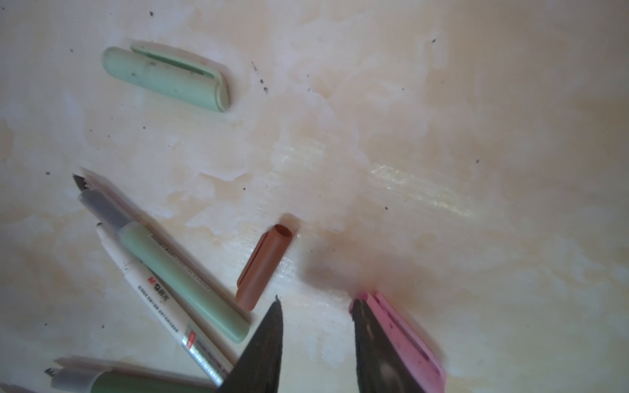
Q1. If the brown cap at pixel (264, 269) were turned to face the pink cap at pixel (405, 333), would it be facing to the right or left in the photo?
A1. Right

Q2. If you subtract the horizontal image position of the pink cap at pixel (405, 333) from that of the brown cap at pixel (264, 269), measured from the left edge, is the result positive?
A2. No

